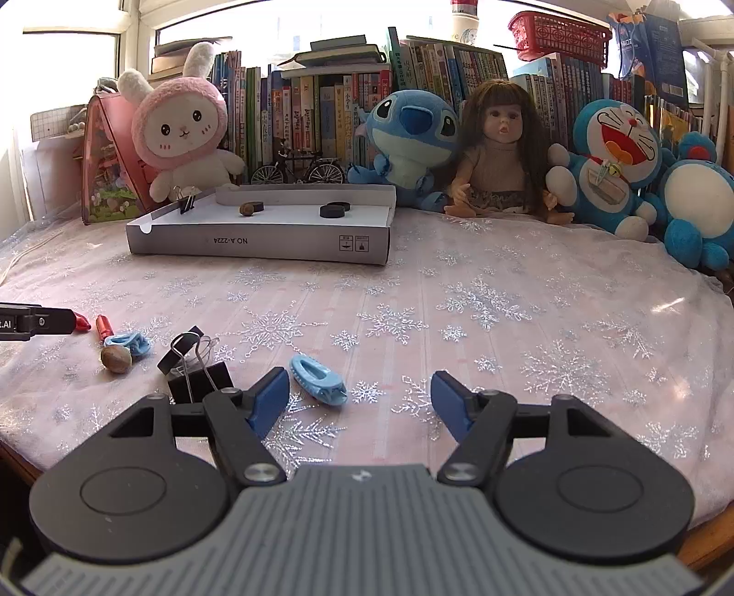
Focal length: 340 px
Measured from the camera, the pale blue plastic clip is 6.5 inches away.
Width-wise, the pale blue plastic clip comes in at 0.7 inches.
